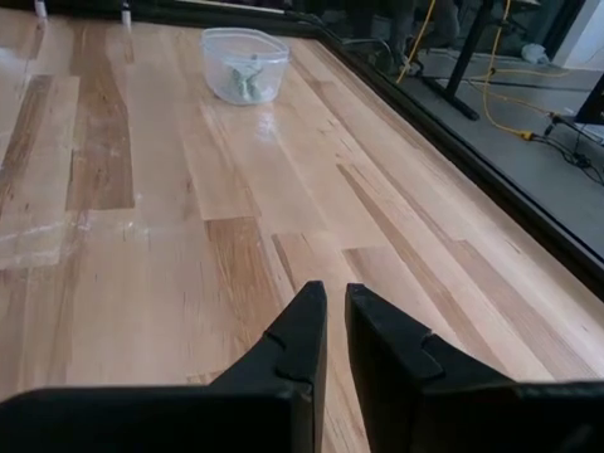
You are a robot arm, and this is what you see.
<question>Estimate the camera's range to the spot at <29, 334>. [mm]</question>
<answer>Approx. 201 mm</answer>
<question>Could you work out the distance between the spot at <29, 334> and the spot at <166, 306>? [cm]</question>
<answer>Approx. 7 cm</answer>
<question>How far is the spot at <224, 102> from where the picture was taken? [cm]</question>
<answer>Approx. 45 cm</answer>
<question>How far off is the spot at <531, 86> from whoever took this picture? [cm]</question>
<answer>Approx. 367 cm</answer>
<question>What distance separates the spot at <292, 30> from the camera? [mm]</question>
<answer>Approx. 709 mm</answer>
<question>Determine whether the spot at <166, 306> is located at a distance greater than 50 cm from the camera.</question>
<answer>No</answer>
